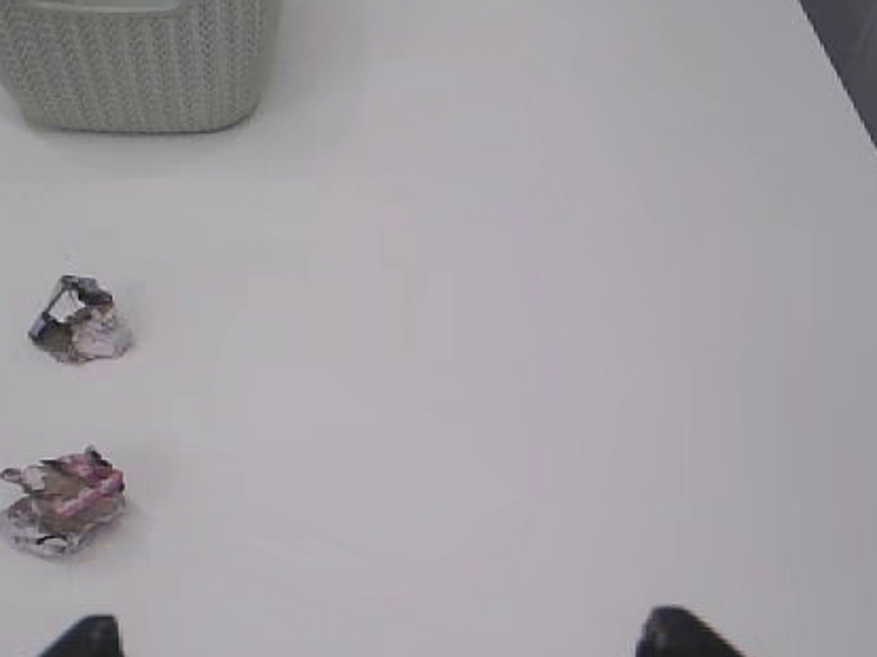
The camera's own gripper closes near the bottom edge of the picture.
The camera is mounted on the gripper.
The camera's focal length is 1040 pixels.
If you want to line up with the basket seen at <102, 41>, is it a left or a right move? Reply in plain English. Looks like left.
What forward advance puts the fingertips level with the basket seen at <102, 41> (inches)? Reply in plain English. 15.9 inches or so.
